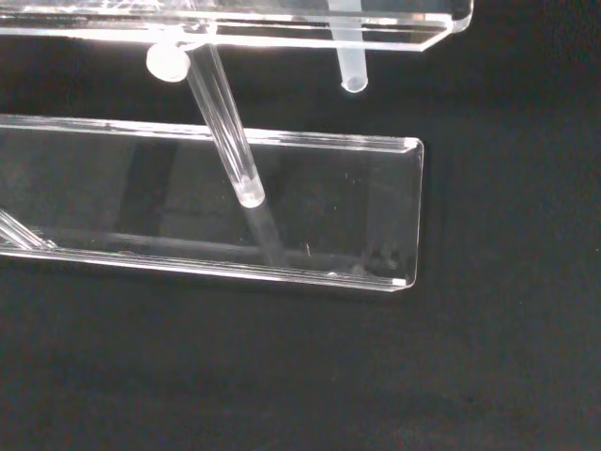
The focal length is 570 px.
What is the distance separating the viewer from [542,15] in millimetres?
385

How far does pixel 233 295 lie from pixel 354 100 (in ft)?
0.49

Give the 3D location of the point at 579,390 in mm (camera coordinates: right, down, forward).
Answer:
(135, 81, 284)

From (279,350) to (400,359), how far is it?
0.06m

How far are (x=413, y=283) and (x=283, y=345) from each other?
7.8 centimetres

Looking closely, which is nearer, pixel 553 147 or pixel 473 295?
pixel 473 295

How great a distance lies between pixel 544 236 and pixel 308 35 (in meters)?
0.21

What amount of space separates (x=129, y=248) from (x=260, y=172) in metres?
0.09

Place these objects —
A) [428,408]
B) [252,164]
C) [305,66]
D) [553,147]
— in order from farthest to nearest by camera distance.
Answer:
[305,66], [553,147], [252,164], [428,408]

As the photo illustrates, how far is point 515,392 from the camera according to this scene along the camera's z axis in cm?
28.6

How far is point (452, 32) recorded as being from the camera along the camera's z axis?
155 mm

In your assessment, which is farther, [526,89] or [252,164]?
[526,89]

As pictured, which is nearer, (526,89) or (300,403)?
(300,403)

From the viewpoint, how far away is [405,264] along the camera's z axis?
0.32m

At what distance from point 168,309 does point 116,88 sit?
0.17 metres

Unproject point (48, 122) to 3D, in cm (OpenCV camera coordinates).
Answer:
(-16.9, -6.9, 38.4)

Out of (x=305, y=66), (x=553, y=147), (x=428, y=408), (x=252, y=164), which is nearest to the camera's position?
(x=428, y=408)

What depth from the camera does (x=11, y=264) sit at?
341 millimetres

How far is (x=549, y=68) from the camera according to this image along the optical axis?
36.7 centimetres

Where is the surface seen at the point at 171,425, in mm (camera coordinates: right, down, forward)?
(-67, 101, 294)

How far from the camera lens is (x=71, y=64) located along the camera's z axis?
404 millimetres

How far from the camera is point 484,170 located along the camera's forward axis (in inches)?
13.37

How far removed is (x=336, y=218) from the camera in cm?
33.4
